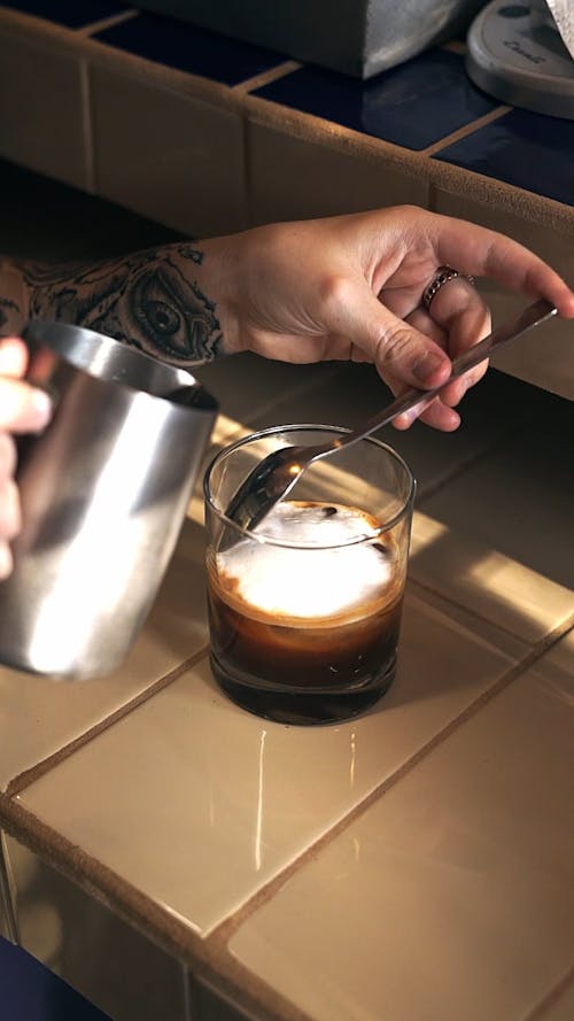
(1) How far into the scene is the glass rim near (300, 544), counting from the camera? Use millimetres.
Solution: Estimated at 822 mm.
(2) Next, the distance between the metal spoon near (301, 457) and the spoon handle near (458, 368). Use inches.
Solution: Just about 2.8 in.
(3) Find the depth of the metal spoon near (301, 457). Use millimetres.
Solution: The depth is 831 mm.
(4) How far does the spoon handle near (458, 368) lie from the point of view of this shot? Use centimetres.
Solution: About 84.8 cm from the camera.
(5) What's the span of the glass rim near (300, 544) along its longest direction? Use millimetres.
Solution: It comes to about 81 mm.
